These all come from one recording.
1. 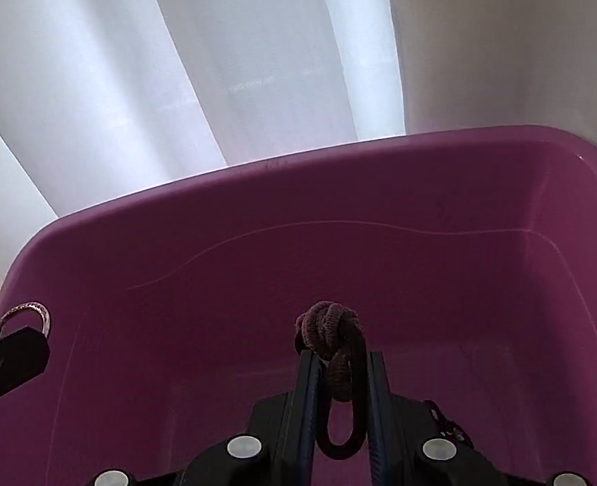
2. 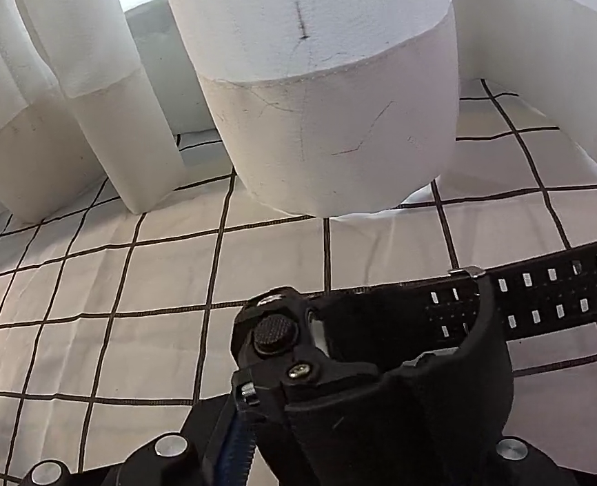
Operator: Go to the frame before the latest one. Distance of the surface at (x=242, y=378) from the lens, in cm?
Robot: Roughly 36.0cm
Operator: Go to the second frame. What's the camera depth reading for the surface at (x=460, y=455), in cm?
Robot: Roughly 7.1cm
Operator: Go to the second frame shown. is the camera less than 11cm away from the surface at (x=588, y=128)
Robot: Nope
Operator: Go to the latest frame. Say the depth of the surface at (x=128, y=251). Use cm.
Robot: Roughly 33.0cm
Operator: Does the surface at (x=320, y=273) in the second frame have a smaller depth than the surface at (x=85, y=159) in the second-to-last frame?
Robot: Yep
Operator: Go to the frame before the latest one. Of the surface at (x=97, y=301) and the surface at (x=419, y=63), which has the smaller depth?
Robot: The surface at (x=419, y=63)
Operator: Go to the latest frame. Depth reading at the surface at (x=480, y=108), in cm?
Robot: Roughly 34.5cm
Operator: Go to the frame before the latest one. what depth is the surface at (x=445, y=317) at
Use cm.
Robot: Roughly 31.5cm
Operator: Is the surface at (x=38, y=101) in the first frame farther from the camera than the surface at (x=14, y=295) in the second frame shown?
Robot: Nope
